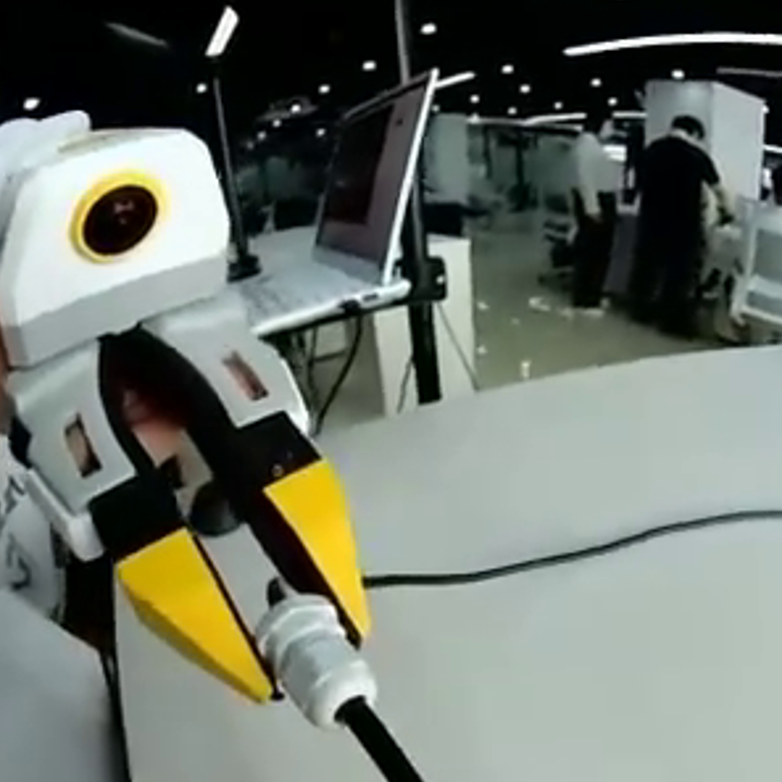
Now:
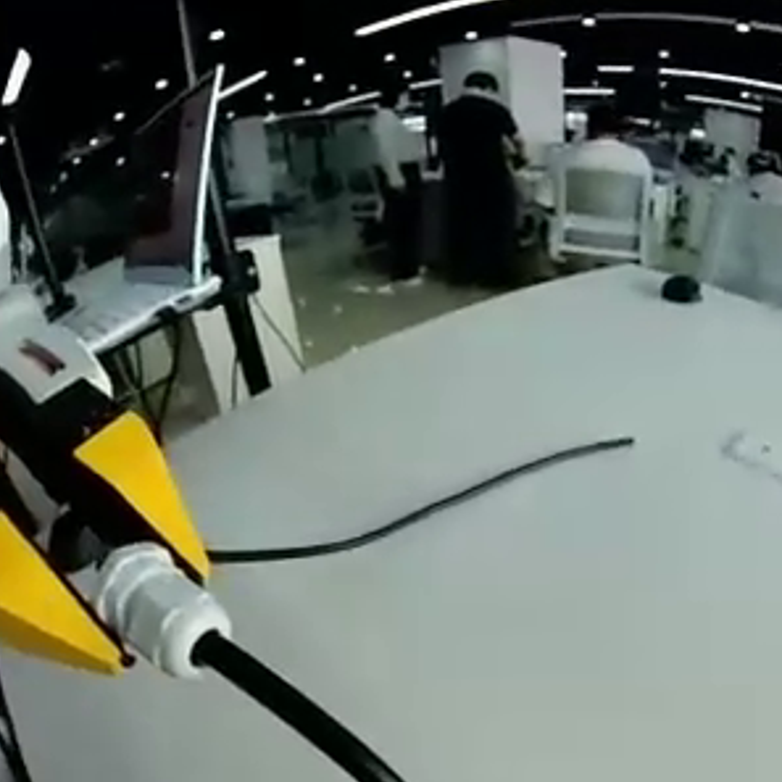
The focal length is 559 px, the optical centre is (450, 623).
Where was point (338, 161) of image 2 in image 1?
[536, 176]
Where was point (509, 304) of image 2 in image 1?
[687, 364]
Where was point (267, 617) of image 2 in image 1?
[395, 631]
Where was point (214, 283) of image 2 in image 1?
[403, 286]
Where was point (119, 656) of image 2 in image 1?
[270, 690]
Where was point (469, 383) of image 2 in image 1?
[636, 439]
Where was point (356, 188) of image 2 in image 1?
[552, 206]
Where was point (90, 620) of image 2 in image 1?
[249, 649]
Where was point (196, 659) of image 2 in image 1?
[338, 717]
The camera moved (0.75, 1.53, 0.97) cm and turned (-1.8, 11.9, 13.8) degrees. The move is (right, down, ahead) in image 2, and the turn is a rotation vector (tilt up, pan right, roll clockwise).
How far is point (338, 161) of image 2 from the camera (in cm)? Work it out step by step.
In image 1: (536, 176)
Lens distortion: too large to triangulate
Estimated depth ≈ 368.7 cm
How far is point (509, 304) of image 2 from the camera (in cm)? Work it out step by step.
In image 1: (687, 364)
Lens distortion: too large to triangulate
Estimated depth ≈ 71.3 cm
